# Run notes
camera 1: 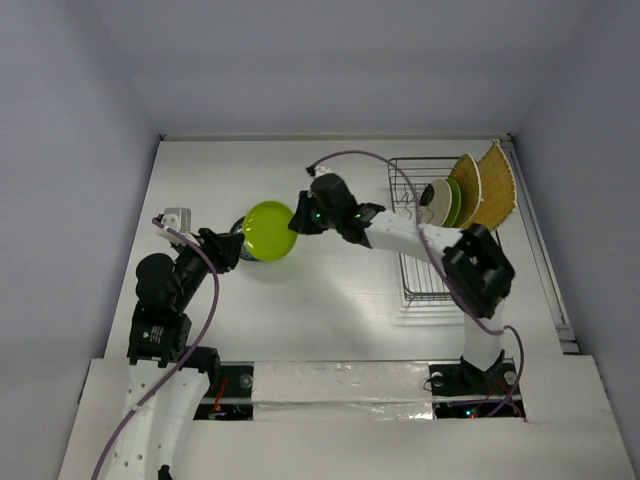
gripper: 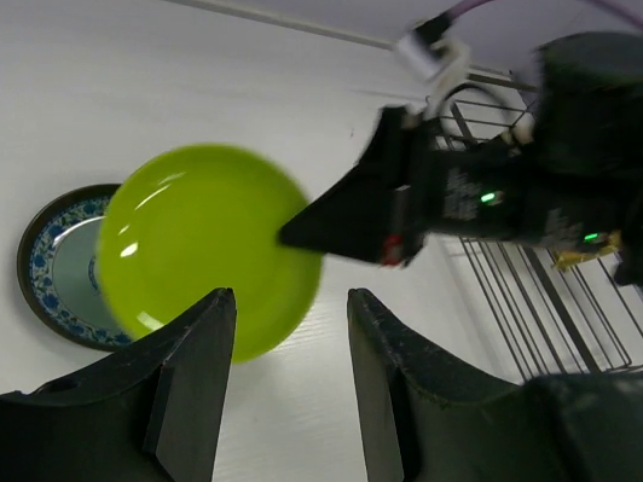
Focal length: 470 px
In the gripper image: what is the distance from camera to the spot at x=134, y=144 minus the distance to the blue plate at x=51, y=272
roughly 10.5cm
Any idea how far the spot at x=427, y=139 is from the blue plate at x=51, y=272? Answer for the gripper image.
roughly 28.3cm
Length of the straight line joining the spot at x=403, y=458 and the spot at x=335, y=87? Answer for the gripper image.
roughly 63.2cm
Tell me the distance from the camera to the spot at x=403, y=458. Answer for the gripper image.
roughly 6.6cm
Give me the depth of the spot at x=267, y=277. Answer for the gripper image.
roughly 32.9cm
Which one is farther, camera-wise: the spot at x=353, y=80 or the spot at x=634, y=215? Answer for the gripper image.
the spot at x=353, y=80
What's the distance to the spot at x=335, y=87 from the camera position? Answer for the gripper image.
roughly 65.1cm
